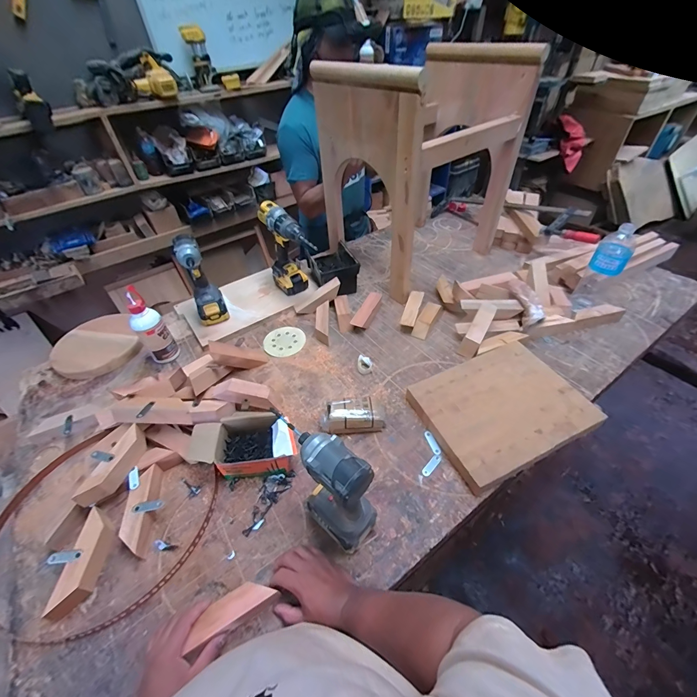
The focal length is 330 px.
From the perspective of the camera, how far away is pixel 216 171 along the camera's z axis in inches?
66.67

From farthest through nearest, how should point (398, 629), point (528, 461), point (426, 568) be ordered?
point (426, 568)
point (528, 461)
point (398, 629)

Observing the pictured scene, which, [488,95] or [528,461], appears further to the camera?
[488,95]

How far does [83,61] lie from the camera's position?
123.3cm

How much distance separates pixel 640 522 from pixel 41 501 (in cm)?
201.6

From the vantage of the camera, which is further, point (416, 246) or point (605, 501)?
point (605, 501)

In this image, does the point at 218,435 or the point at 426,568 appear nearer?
the point at 218,435

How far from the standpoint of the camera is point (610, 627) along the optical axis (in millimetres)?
1129

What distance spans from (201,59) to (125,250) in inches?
37.33

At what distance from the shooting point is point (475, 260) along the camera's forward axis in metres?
1.21

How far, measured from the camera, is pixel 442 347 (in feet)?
2.99

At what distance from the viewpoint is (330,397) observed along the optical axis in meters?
0.81

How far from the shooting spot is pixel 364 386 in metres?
0.83

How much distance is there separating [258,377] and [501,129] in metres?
0.95

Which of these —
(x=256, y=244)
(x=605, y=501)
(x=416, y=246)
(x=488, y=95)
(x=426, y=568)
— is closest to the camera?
(x=488, y=95)

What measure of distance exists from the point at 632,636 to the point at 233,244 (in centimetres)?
255.6

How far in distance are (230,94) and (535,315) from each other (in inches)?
67.96

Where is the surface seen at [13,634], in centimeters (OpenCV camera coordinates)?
(-52.0, 44.4, 50.7)

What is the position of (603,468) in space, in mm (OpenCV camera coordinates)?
(1188, 558, 1525)

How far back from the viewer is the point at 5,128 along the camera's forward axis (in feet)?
3.89

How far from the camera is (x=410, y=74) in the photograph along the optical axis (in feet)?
2.14

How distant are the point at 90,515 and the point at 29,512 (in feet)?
0.54

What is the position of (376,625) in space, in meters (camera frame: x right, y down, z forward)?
(0.036, 0.358, 0.422)
